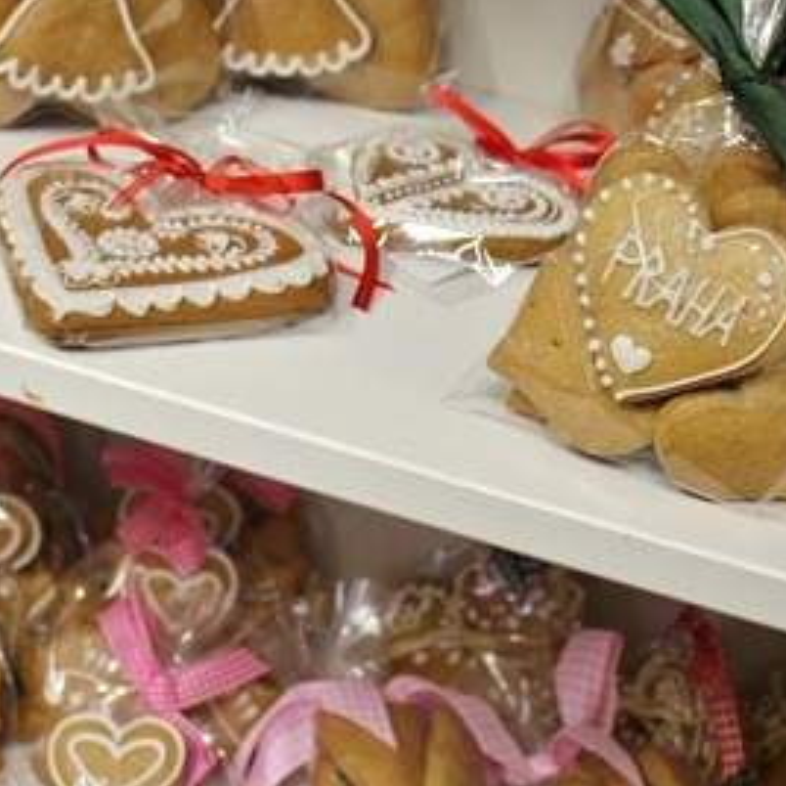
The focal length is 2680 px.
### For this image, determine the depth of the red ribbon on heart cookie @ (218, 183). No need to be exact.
around 98 cm

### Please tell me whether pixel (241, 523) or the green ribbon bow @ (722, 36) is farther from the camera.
pixel (241, 523)

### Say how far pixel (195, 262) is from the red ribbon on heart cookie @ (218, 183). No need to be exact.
around 6 cm

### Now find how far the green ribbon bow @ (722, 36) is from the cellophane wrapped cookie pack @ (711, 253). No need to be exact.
around 7 cm

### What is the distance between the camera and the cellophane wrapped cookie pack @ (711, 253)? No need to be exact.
around 85 cm

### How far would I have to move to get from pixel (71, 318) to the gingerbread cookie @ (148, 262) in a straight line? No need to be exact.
around 5 cm

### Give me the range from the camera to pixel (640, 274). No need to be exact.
around 85 cm

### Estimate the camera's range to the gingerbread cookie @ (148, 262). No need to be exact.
around 93 cm

